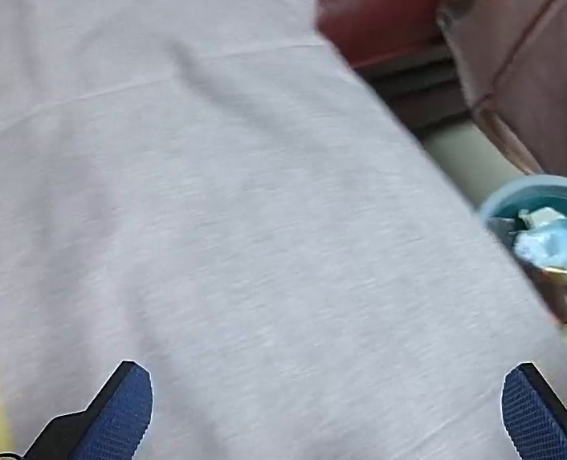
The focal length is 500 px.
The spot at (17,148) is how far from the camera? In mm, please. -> Roughly 249 millimetres
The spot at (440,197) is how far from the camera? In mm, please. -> Roughly 258 millimetres
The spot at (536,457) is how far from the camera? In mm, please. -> Roughly 86 millimetres
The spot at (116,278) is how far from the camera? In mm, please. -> Roughly 212 millimetres
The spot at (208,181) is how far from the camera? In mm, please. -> Roughly 248 millimetres
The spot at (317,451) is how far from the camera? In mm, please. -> Roughly 177 millimetres
